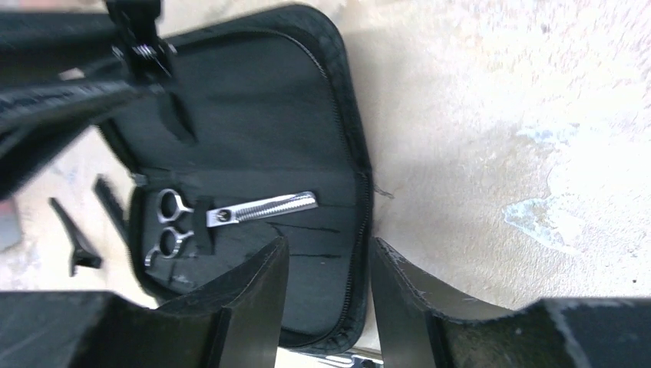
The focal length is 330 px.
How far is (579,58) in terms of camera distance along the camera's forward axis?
138 millimetres

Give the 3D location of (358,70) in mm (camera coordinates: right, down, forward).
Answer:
(15, -66, 186)

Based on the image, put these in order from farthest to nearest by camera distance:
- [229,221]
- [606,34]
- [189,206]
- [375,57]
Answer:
[189,206] → [229,221] → [375,57] → [606,34]

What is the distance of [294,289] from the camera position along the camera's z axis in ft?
0.672

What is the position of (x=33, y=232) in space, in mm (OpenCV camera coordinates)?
(-363, 54, 401)

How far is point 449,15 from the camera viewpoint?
0.162 m

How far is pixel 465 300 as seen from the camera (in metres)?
0.078

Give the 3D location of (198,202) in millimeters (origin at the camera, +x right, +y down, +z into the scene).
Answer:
(-98, 10, 244)

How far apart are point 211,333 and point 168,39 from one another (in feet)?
0.613

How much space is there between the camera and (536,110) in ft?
0.482

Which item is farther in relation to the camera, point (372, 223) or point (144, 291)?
point (144, 291)

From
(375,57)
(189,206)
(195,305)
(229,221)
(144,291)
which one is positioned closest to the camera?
(195,305)

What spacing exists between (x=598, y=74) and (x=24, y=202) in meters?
0.566

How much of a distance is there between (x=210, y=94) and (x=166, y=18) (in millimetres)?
118

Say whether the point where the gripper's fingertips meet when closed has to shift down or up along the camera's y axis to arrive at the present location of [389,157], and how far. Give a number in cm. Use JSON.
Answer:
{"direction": "up", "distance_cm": 4.3}

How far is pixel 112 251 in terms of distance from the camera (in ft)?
1.044

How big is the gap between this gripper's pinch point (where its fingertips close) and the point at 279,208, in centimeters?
6.9

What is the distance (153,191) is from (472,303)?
265 millimetres

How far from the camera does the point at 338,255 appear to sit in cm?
19.0

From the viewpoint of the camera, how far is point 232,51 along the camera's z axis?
172mm

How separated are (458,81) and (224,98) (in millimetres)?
128

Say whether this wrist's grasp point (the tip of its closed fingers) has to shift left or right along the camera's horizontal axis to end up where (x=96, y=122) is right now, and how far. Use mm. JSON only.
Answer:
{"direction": "left", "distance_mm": 80}

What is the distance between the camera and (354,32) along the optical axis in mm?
186

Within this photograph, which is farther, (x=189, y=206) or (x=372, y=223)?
(x=189, y=206)

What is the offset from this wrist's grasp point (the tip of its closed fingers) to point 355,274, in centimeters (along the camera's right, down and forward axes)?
(1.5, 2.1, 3.4)

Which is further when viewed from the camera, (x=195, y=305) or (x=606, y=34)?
(x=606, y=34)

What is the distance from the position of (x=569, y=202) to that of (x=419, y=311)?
0.116 meters
